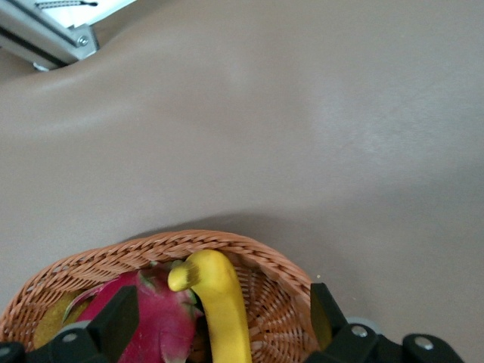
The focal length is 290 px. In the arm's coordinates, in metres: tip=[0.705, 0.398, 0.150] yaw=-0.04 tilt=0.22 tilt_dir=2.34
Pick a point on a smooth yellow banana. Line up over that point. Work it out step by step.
Smooth yellow banana: pixel (207, 272)
Spot straight below the gripper: (245, 257)
Offset right in the image ~ -0.026 m
Offset up in the image ~ -0.008 m
Image right, in the arm's axes = (cos(yaw), sin(yaw)) = (cos(-0.04), sin(-0.04)) = (0.999, -0.040)
Image up, in the arm's axes = (-sin(yaw), cos(yaw)) = (0.040, 0.999)
Move = offset right * image right + offset up * image up = -0.026 * (0.999, -0.040) + (-0.008) * (0.040, 0.999) = (-0.026, -0.007) m
Goal = tip + move = (0.705, 0.398) + (-0.026, -0.007) = (0.679, 0.391) m
Distance to move = sqrt((-0.026)**2 + (-0.007)**2) = 0.027 m
Lined up before moving (within 0.02 m)? 0.027 >= 0.02, so no
